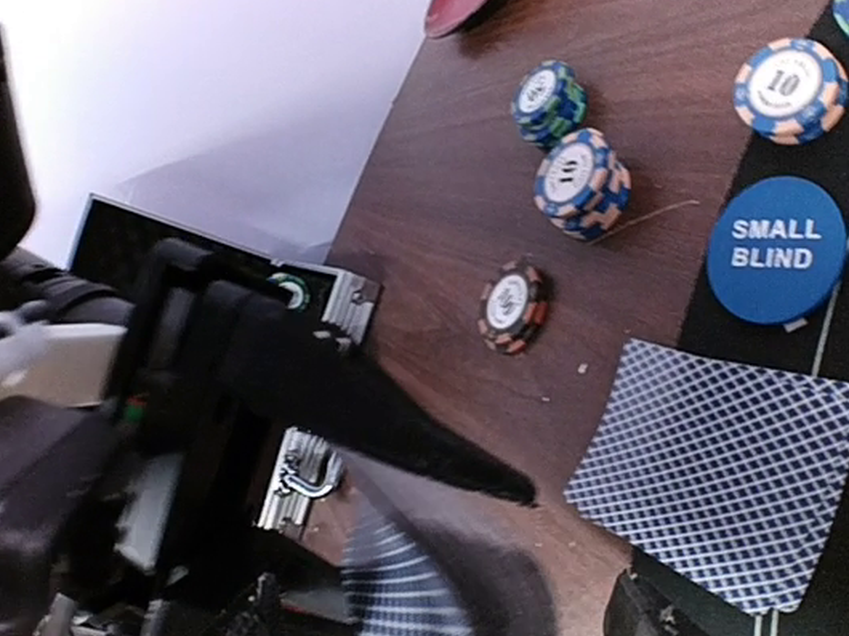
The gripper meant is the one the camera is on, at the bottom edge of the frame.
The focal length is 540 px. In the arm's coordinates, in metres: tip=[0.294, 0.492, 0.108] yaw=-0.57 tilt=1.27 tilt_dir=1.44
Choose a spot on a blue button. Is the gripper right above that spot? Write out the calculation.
Blue button: pixel (776, 257)
Where the gripper would land: (449, 612)
Offset right in the image ≈ 0.060 m
Offset up in the image ≈ 0.088 m
Image right, in the arm's axes = (cos(yaw), sin(yaw)) = (cos(-0.57), sin(-0.57)) = (0.842, -0.540)
Image up, in the arm's axes = (-sin(yaw), cos(yaw)) = (0.540, 0.842)
Move = offset right * image right + offset up * image up = 0.060 * (0.842, -0.540) + 0.088 * (0.540, 0.842) = (0.098, 0.042) m
New position = tip + move = (0.294, 0.492) + (0.098, 0.042) = (0.392, 0.534) m
Length of the move = sqrt(0.098^2 + 0.042^2) = 0.107 m
Lined up (within 0.02 m)? 0.107 >= 0.02, so no
